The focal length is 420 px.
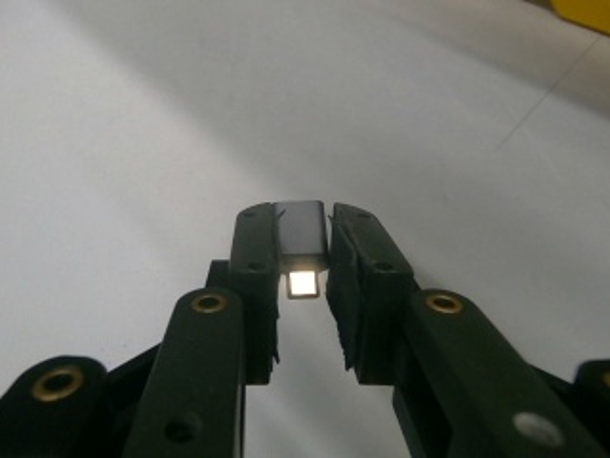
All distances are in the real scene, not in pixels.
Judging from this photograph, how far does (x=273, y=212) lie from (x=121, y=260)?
3.81 inches

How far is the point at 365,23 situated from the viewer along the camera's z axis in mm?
209

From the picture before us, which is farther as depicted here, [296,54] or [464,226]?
[296,54]

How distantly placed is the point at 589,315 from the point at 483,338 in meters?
0.097

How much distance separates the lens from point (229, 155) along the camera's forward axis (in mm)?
183

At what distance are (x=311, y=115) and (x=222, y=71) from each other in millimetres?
57

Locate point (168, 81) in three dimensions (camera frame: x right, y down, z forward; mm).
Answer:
(-71, -76, 209)

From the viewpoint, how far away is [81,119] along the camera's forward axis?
20.4 cm

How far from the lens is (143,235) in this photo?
0.557 ft

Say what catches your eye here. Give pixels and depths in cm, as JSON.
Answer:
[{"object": "small grey adapter", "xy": [300, 243], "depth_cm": 9.7}]

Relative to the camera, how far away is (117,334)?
152 millimetres

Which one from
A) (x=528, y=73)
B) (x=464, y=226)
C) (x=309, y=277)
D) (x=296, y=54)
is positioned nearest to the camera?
(x=309, y=277)

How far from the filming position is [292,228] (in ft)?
0.324

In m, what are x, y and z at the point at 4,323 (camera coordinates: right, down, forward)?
(-0.123, 0.039, 0.158)

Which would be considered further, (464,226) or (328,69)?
(328,69)

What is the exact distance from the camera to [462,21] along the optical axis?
0.202 m

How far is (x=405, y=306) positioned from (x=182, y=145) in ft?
0.475

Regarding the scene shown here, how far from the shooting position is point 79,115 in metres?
0.206
